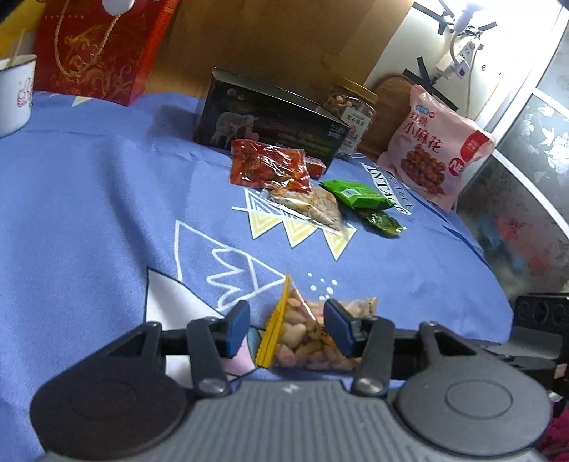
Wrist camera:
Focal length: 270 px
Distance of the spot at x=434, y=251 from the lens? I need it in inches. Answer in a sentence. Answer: The spot at x=434, y=251 is at a depth of 14.7 in.
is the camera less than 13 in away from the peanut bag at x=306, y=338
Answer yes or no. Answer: yes
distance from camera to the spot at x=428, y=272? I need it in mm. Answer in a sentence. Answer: Measured from the camera, the spot at x=428, y=272 is 320 mm away.
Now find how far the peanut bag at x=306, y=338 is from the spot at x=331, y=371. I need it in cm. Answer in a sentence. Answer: From the spot at x=331, y=371 to the peanut bag at x=306, y=338 it is 3.0 cm.
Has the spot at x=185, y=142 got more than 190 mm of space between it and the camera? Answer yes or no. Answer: yes
